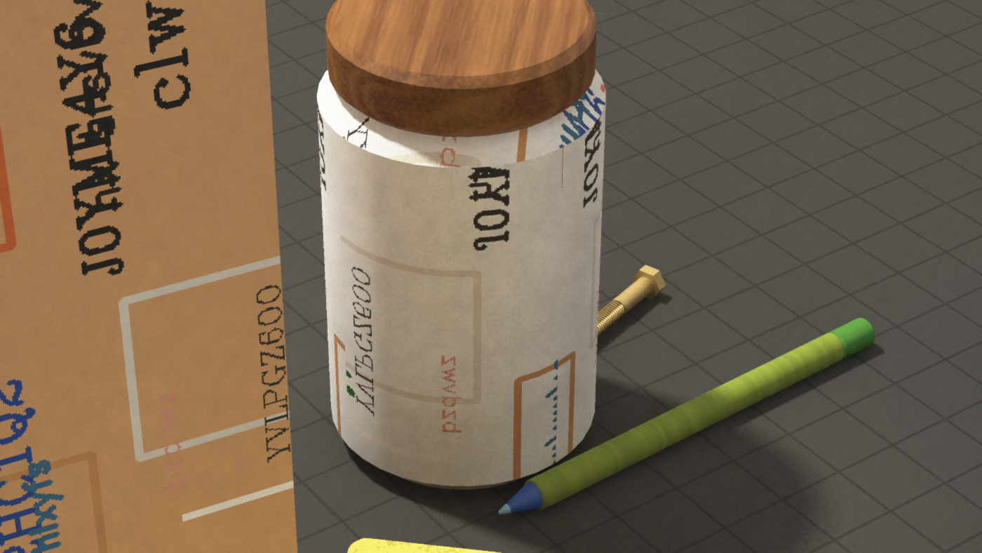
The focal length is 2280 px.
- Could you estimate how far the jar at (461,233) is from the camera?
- That's 19.7 in.
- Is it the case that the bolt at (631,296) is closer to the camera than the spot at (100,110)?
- no
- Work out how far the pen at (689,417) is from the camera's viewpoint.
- Close to 22.1 in.
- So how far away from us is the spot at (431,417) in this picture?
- Approximately 20.9 in.
